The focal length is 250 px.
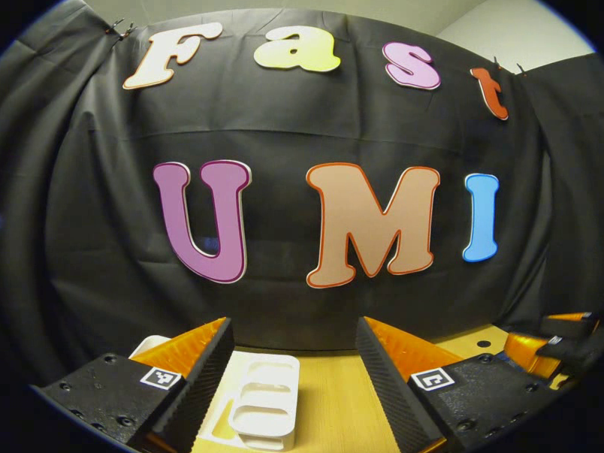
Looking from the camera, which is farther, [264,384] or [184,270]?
[184,270]

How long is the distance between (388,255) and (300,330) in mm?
320

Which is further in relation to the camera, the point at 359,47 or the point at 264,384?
the point at 359,47

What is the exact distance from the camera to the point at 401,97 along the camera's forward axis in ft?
1.846

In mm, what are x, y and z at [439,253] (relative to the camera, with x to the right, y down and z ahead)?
(405, 96, 625)

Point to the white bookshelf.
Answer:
[260,401]

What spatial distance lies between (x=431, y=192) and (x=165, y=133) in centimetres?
72.5

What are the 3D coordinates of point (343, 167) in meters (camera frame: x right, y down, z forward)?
(0.097, -0.154, 0.532)

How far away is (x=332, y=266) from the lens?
22.14 inches

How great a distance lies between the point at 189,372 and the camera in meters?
0.075

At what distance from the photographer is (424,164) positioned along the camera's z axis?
57.2cm

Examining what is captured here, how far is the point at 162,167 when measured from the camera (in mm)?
495

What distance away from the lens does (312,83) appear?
1.750 feet

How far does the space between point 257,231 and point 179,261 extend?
0.219m

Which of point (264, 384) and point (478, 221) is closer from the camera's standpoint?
point (264, 384)

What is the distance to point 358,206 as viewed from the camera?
0.548 metres

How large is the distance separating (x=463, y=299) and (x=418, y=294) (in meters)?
0.213

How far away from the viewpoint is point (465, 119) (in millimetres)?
583
